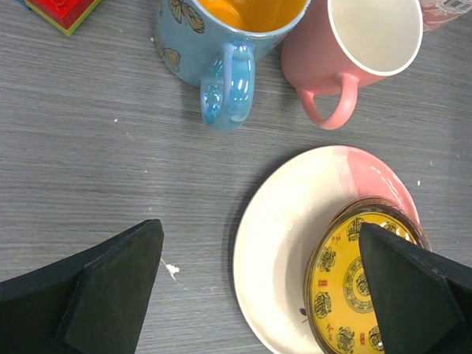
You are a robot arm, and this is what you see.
> Left or right: where is the blue handle relative to the jaws? Tell me briefly.
Going by the photo, left.
> Left or right: where is the large plate near (336, 174) relative to the jaws? Tell me briefly.
Going by the photo, right.
> Left or right: where is the pink mug relative to the jaws? Tell me briefly.
Going by the photo, right.
> Left or right: where is the yellow plate near (338, 303) relative to the jaws? Tell me briefly.
Going by the photo, right.
> If the hand keeps moving straight where it points, how far until the fingertips are level with the yellow plate near (338, 303) in centimeters? Tell me briefly.
3.6 cm more.
> How much more forward travel do the fingers need to be level with the blue handle in centimeters? Tell me briefly.
Close to 9.1 cm.
